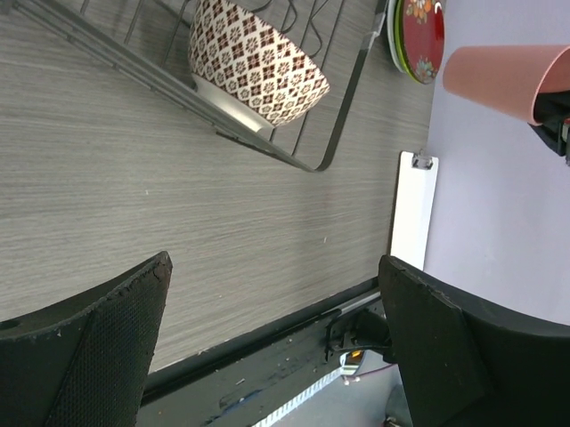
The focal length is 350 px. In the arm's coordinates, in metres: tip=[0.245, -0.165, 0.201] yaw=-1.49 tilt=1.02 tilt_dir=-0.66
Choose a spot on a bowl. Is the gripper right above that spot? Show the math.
Bowl: pixel (248, 68)
Going straight down, the gripper lands at: (101, 207)
Gap right in the picture ≈ 0.057 m
Gap up in the picture ≈ 0.096 m
Picture right, in the arm's axes = (cos(yaw), sin(yaw)) = (cos(-1.49), sin(-1.49)) = (0.081, -0.997)
Picture up, in the arm's axes = (-sin(yaw), cos(yaw)) = (0.997, 0.081)
Move = gap right * picture right + gap up * picture up = 0.057 * (0.081, -0.997) + 0.096 * (0.997, 0.081) = (0.100, -0.049) m
New position = tip + move = (0.245, -0.165) + (0.100, -0.049) = (0.345, -0.214) m
Distance to move = sqrt(0.100^2 + (-0.049)^2) = 0.111 m
Lined up (within 0.02 m)? 0.111 >= 0.02, so no
